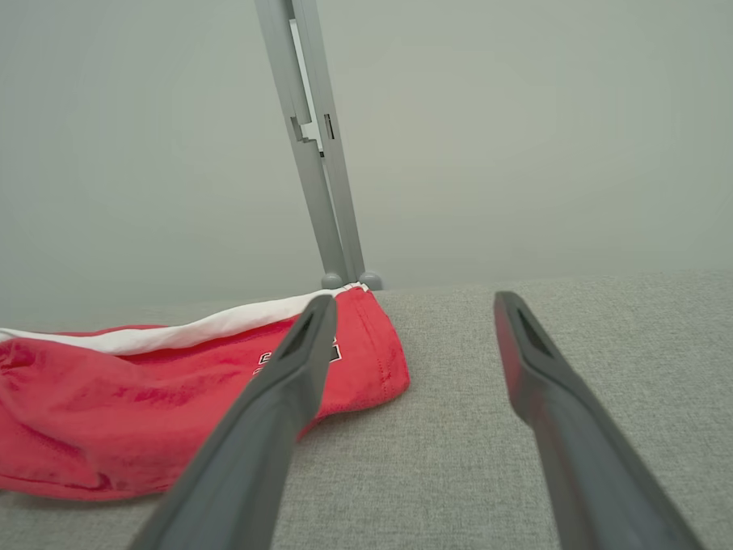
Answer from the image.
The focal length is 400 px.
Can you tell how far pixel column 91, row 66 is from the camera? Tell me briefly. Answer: About 61.7 centimeters.
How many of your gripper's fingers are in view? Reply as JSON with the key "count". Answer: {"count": 2}
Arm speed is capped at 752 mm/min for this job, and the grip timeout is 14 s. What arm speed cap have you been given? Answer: 752 mm/min
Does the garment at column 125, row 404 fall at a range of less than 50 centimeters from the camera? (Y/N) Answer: Y
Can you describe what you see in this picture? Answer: A crumpled red cloth item with a white strip along its edge lies on a grey surface, with a metal frame against a pale wall behind it and my gripper in the foreground.
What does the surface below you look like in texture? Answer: Finely speckled, fabric-like weave
